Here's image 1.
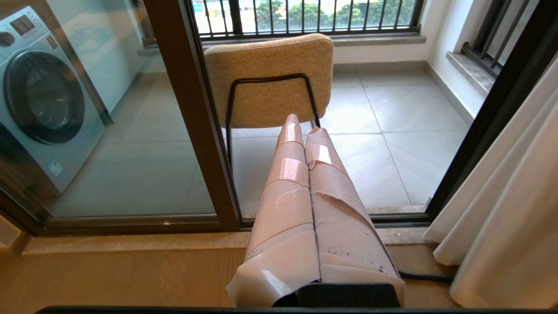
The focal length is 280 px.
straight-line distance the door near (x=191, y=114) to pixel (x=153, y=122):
0.146 m
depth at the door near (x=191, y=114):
0.899 m
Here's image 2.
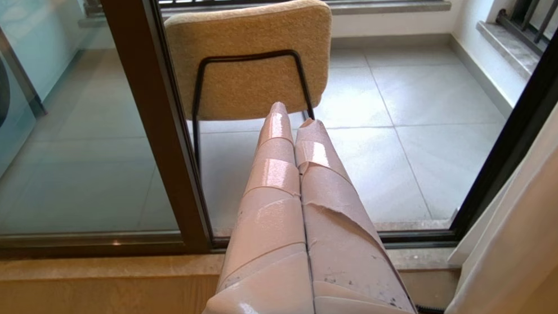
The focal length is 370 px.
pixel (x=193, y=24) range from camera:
1.078 m
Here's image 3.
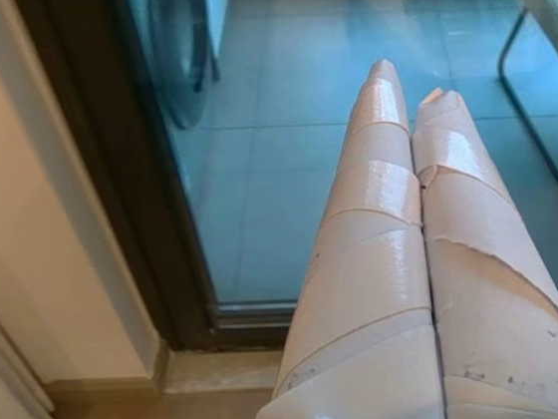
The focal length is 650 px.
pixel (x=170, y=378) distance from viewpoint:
1.413 m
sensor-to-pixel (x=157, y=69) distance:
0.923 m
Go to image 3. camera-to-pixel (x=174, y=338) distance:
1.397 m
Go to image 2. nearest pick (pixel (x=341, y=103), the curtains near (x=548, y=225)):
The curtains near (x=548, y=225)
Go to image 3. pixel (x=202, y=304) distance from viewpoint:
1.316 m
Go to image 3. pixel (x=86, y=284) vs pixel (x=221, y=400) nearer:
Pixel (x=86, y=284)
